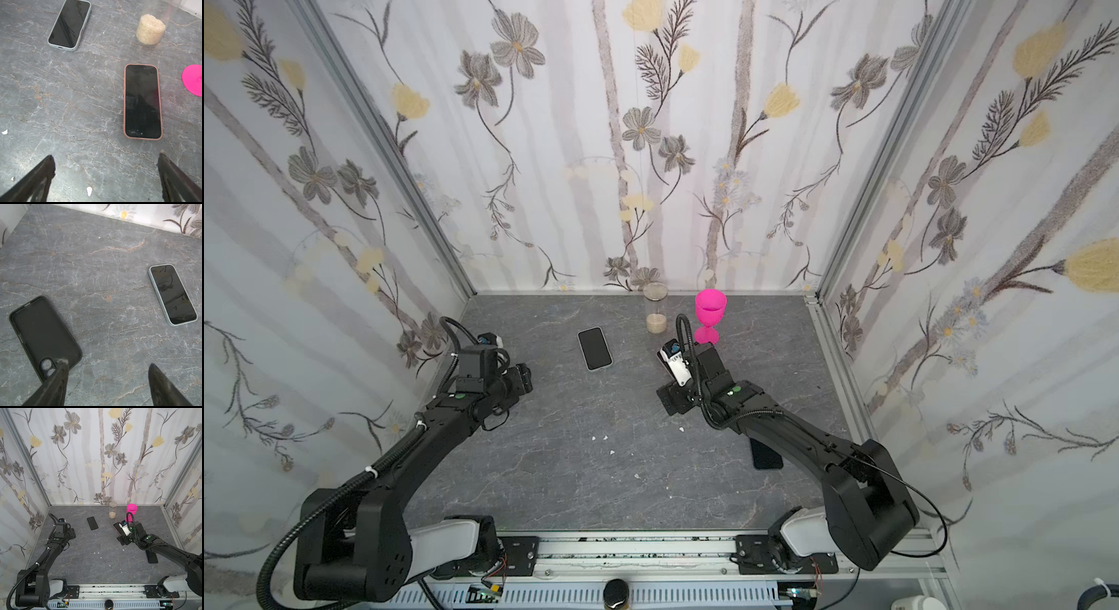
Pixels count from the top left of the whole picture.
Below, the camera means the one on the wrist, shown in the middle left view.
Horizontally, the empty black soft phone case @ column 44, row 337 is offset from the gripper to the left.
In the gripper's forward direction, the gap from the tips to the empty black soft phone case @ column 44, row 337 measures 0.10 m.
